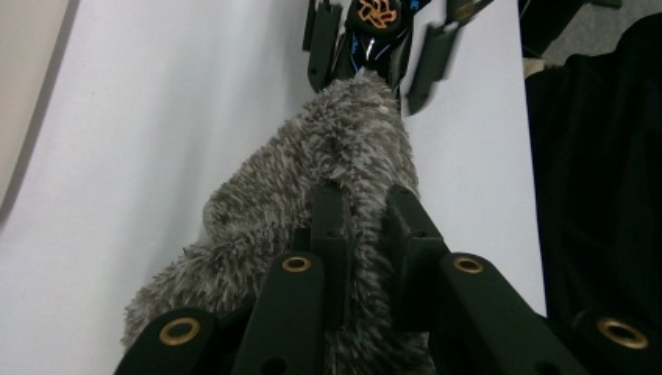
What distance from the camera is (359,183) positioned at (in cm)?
9.1

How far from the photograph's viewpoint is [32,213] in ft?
0.556

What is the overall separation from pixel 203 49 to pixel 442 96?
0.148 metres

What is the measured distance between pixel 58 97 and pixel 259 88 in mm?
111

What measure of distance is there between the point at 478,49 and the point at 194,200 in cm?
20.0

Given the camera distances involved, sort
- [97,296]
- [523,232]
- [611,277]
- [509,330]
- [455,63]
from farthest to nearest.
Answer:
[611,277], [455,63], [523,232], [97,296], [509,330]

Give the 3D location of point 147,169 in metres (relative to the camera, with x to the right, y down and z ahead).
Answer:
(-0.098, -0.009, 0.181)

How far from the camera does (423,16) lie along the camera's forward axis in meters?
0.224

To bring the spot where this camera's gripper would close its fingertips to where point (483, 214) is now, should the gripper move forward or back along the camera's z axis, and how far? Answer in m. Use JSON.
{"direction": "forward", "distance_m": 0.079}

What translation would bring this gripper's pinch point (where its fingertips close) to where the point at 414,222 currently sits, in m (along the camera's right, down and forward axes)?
(0.009, 0.002, -0.033)

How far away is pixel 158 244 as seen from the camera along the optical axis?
17.1cm

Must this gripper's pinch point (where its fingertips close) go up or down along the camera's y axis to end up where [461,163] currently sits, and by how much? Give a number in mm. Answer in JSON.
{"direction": "up", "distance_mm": 20}

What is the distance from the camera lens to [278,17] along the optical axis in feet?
0.700

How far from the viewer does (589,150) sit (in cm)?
27.0

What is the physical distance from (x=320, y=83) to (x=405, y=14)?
0.047 m

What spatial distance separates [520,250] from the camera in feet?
0.615

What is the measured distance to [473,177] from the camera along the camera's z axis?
19.7 cm

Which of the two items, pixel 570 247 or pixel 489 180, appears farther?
pixel 570 247

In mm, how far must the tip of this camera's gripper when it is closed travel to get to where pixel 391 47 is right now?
77

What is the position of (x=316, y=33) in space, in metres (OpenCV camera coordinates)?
(-0.006, -0.069, 0.151)

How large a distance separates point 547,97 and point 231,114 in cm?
28.7

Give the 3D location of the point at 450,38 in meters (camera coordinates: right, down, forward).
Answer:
(0.052, -0.064, 0.145)

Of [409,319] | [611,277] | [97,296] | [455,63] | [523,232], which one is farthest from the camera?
[611,277]

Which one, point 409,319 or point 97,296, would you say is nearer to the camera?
point 409,319

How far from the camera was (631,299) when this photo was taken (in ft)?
0.763

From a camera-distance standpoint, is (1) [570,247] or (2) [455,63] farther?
(1) [570,247]

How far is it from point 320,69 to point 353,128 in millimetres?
71
